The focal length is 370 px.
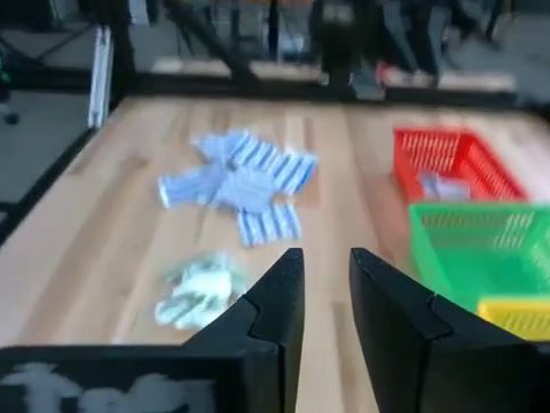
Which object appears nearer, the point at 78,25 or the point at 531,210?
the point at 531,210

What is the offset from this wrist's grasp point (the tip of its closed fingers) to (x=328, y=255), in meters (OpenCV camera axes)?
(0.036, 0.032, 0.265)

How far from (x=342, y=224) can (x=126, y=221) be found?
0.759 ft

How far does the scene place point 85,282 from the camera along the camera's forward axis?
0.344 metres

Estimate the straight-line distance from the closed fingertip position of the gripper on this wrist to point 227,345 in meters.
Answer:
0.059

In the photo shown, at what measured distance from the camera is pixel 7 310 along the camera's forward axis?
1.049ft

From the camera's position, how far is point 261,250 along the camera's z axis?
0.378 meters

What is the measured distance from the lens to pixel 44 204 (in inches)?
16.75

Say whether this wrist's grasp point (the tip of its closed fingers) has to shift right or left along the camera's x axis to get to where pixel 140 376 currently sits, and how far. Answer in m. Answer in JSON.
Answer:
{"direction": "left", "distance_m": 0.031}

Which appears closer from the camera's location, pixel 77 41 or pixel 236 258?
pixel 236 258

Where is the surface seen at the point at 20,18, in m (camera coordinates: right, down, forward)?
(-2.213, -1.633, 3.354)

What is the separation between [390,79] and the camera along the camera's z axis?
2.187ft

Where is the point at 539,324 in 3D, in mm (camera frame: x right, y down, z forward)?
(200, 89, 267)

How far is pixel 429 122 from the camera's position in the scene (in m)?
0.609

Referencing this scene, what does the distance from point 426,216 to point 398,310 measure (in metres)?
0.310

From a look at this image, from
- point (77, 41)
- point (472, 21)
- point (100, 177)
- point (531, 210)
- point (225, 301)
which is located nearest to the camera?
point (225, 301)

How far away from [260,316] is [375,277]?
1.21 inches

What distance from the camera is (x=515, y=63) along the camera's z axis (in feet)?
11.517

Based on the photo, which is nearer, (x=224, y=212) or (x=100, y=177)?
(x=224, y=212)

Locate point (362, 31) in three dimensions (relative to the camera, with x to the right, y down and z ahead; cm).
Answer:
(10.2, -20.2, 42.1)

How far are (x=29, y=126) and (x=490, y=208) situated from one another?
260.4 centimetres

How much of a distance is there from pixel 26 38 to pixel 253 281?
13.392ft

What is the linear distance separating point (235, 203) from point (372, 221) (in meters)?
0.155

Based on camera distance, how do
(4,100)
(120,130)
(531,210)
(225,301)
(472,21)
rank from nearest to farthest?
(225,301) < (531,210) < (472,21) < (120,130) < (4,100)

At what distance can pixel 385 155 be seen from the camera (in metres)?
0.522

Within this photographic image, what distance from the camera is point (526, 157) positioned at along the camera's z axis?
53.1 cm

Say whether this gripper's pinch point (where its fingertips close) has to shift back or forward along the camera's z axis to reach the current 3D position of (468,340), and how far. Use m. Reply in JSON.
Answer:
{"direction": "back", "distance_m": 0.053}
